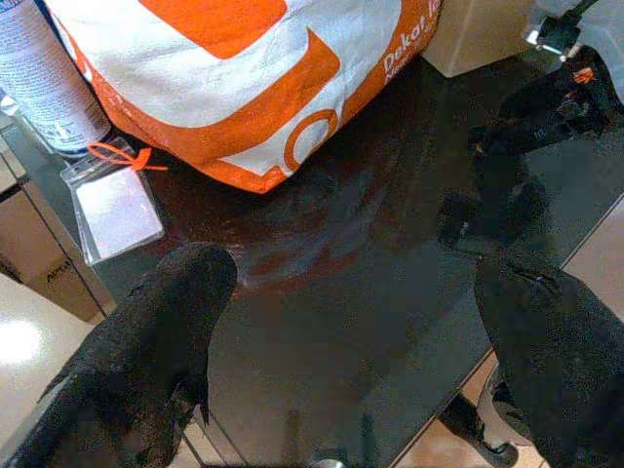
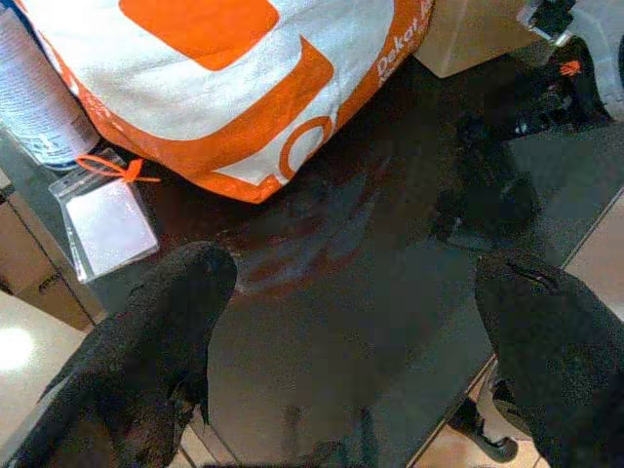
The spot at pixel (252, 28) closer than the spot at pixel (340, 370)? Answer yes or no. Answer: Yes
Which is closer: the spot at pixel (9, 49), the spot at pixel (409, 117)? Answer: That's the spot at pixel (9, 49).
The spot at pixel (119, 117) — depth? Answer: The spot at pixel (119, 117) sits about 9.5 inches away.
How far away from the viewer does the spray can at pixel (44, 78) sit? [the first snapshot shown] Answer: The depth is 11.1 inches.
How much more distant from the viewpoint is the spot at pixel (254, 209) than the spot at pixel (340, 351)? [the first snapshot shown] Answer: The spot at pixel (254, 209) sits 2.1 inches further back.
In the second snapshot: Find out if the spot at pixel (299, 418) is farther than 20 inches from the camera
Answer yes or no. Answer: No
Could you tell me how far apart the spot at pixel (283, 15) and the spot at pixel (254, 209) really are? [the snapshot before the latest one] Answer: Best guess: 5.9 inches.
